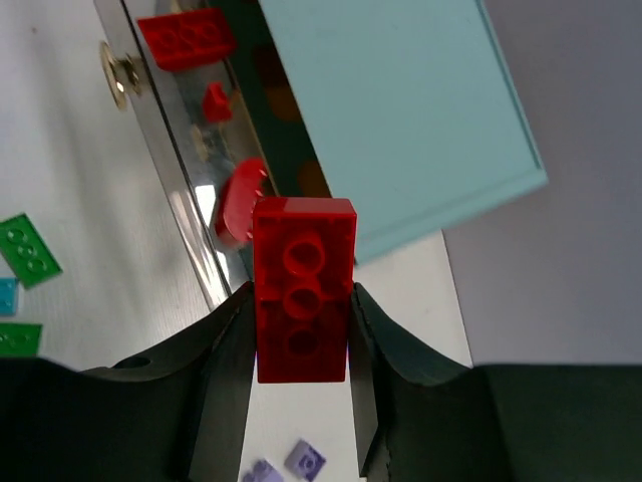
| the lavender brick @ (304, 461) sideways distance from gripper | left by 1.3 cm |
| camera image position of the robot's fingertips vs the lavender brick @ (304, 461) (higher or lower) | higher |
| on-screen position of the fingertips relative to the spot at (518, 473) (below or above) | above |
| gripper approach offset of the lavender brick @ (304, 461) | 0.9 cm |
